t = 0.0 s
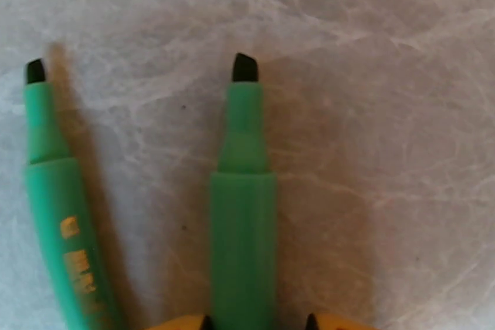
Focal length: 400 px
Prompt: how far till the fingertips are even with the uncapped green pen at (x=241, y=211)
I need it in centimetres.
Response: 0.8 cm.

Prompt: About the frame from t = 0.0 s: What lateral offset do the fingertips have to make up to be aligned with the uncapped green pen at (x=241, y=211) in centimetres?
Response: Left by 0.4 cm.

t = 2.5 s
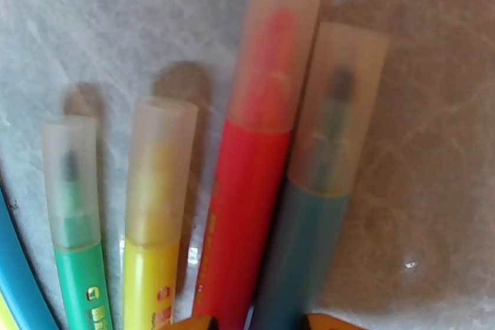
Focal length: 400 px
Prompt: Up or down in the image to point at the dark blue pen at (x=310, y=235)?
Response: Up.

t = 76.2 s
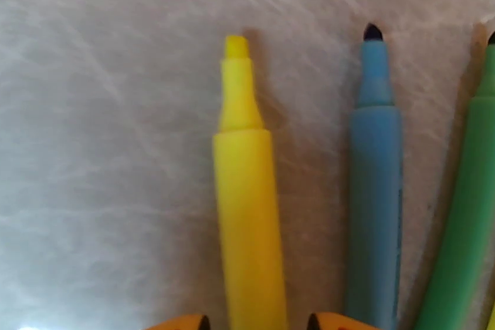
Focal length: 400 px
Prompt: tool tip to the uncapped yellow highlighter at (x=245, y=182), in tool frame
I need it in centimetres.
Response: Left by 0.3 cm, up by 2.8 cm, forward by 2.2 cm.

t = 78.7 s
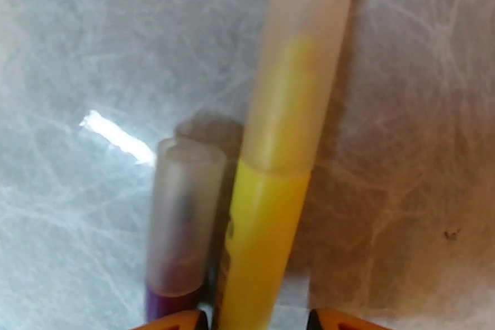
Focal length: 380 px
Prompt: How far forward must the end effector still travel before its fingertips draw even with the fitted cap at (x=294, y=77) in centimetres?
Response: 0.8 cm.

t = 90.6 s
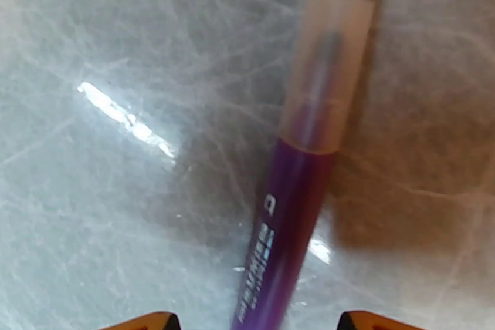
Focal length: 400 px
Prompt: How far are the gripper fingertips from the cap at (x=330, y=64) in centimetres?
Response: 6.4 cm.

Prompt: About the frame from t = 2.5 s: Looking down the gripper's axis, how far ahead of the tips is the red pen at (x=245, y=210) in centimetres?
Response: 1.0 cm.

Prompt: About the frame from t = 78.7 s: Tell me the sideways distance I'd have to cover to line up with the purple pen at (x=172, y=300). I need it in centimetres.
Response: Left by 2.2 cm.

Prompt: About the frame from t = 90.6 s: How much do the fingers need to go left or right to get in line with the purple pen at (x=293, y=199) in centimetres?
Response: Right by 0.8 cm.

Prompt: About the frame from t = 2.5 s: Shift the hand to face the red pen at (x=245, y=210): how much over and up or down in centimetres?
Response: Left by 0.3 cm, up by 2.9 cm.

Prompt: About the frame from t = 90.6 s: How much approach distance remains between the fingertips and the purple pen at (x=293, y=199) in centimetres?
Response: 1.9 cm.

